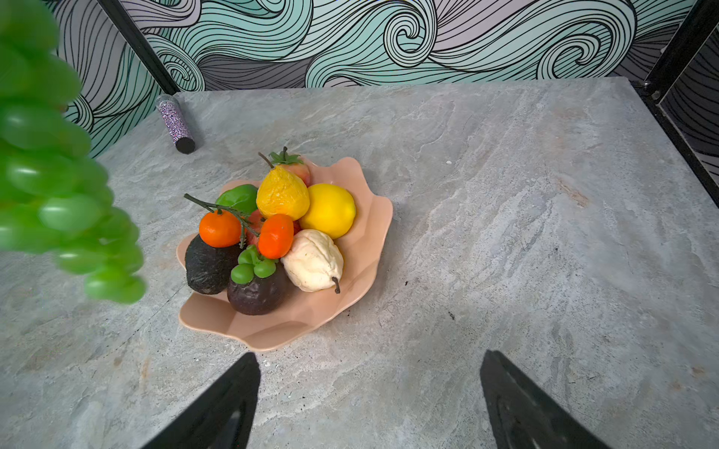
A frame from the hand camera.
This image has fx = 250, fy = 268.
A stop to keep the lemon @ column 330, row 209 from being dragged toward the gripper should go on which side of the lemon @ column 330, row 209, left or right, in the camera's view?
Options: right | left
right
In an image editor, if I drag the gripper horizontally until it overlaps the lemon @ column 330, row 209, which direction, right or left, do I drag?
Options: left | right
left
